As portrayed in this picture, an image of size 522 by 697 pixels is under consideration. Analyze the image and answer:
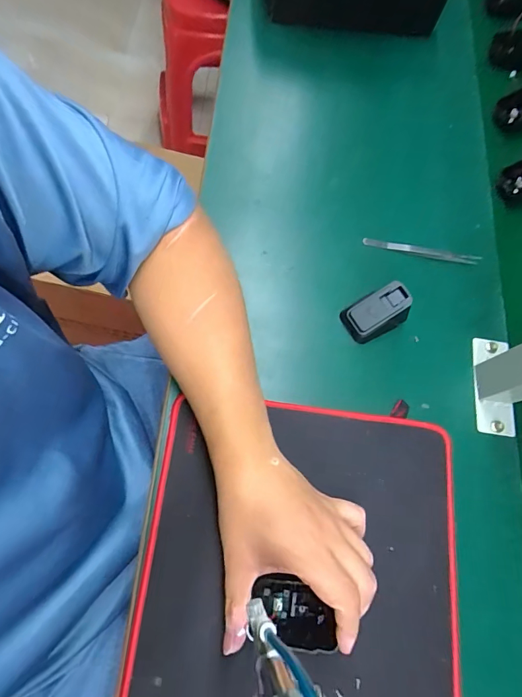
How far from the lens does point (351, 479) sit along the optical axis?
386 millimetres

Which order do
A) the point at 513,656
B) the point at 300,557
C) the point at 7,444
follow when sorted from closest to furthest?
the point at 7,444 → the point at 300,557 → the point at 513,656

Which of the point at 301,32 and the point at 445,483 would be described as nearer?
the point at 445,483

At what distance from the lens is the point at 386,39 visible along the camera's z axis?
1.860ft

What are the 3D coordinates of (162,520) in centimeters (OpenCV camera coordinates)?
(-8.7, 15.1, 36.5)

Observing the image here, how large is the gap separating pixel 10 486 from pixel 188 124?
112.8 cm

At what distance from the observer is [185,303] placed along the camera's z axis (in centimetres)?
34.1

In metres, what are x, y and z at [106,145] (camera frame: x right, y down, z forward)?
(-0.108, -0.141, 0.290)

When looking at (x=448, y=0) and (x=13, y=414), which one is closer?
(x=13, y=414)

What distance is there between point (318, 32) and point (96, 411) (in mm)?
556

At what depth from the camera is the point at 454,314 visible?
1.473ft

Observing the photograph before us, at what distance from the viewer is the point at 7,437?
0.263 metres

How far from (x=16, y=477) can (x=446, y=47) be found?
705mm

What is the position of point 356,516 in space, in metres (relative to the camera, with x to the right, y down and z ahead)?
(0.079, 0.140, 0.346)

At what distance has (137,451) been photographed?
470mm

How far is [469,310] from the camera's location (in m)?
0.449

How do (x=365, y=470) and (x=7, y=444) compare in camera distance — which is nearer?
(x=7, y=444)

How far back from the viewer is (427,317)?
45.0cm

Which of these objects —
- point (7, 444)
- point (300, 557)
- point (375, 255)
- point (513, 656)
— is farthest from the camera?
point (375, 255)

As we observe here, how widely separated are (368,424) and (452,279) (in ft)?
0.626

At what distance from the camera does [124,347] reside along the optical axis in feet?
1.856

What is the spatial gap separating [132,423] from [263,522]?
0.770 feet

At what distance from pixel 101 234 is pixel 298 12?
560 millimetres
